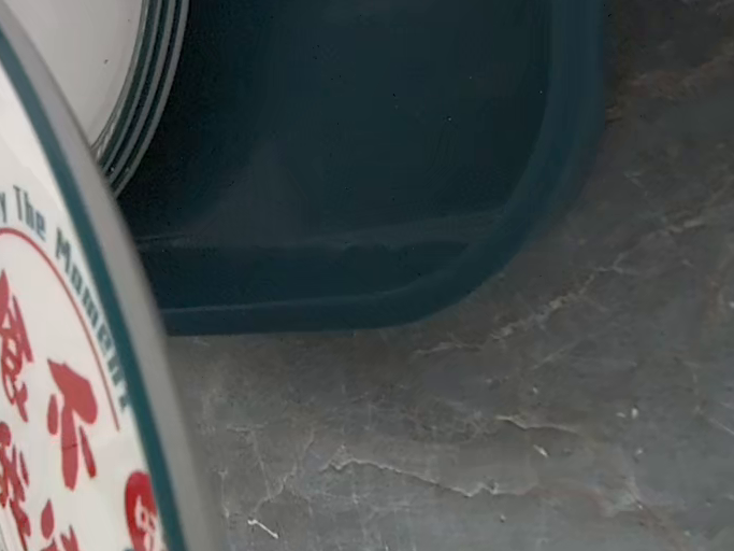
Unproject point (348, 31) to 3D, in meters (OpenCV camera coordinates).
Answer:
(-0.009, -0.077, 0.250)

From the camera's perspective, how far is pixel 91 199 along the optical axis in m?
0.074

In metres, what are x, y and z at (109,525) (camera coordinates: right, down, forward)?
(-0.047, 0.042, 0.123)

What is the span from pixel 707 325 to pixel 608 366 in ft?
0.085

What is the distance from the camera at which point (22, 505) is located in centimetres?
16.0

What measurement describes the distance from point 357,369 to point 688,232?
0.355 ft

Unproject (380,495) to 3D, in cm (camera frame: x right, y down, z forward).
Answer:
(0.2, 7.2, 25.4)

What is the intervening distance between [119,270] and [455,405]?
0.181 meters

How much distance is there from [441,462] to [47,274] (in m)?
0.153

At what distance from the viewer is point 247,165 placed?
27.4 cm

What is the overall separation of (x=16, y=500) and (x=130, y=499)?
69 mm

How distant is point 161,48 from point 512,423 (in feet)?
0.544

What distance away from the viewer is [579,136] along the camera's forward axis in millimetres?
148

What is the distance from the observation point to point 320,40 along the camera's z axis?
0.838 ft

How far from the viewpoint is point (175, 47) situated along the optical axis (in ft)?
0.830

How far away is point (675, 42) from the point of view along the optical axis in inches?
8.09

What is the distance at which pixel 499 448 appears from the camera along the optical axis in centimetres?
23.3

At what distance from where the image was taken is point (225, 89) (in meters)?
0.277
